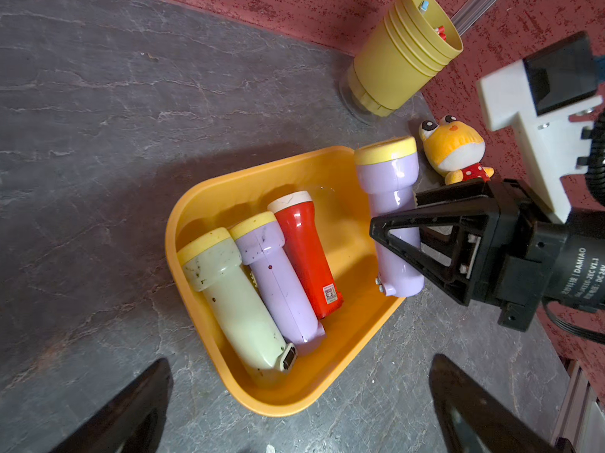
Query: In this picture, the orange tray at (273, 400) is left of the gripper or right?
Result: Left
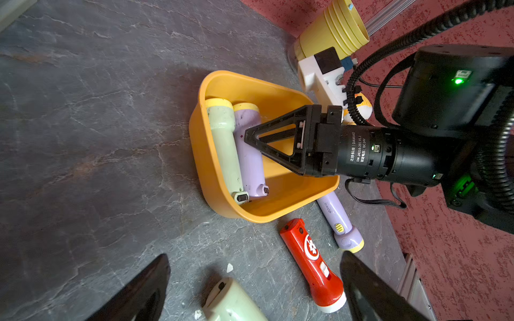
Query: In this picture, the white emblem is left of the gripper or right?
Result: Right
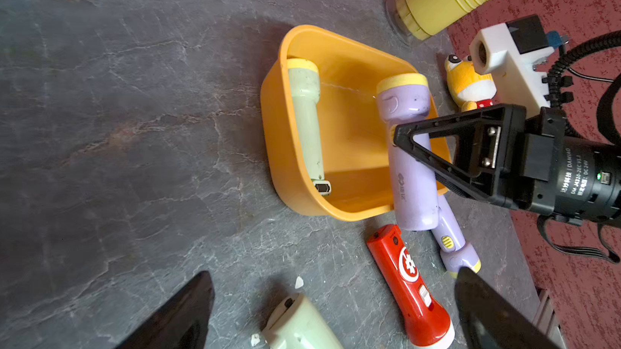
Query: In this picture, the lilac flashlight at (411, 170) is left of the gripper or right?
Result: Right
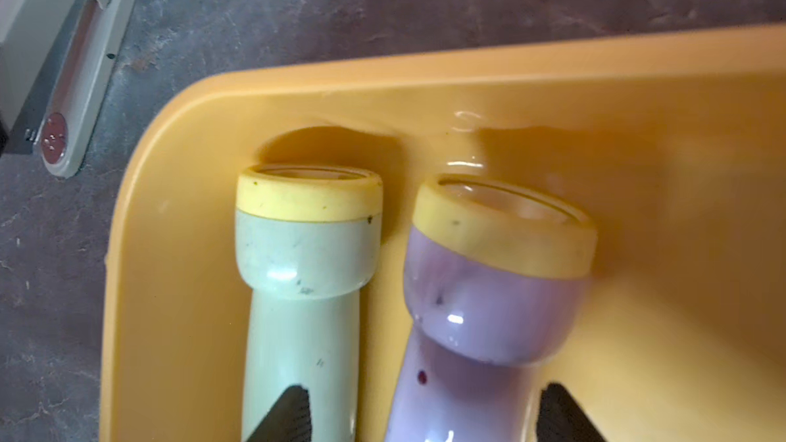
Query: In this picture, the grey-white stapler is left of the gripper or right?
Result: Left
